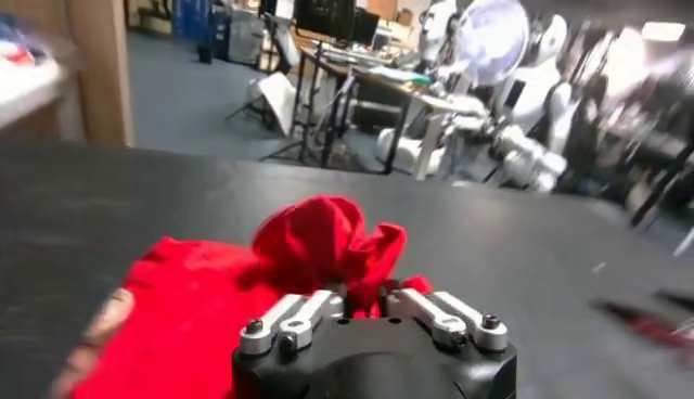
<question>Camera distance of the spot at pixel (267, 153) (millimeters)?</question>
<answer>Close to 2707 millimeters.</answer>
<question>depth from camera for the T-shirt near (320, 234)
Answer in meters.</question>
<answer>Close to 0.281 meters.</answer>
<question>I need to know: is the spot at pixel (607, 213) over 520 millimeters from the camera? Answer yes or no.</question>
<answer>Yes</answer>
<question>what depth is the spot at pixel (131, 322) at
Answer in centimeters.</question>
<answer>Roughly 25.3 centimeters.</answer>
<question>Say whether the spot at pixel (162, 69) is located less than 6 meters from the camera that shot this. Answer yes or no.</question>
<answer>Yes</answer>
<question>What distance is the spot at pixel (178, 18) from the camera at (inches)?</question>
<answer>Around 251.5 inches.</answer>
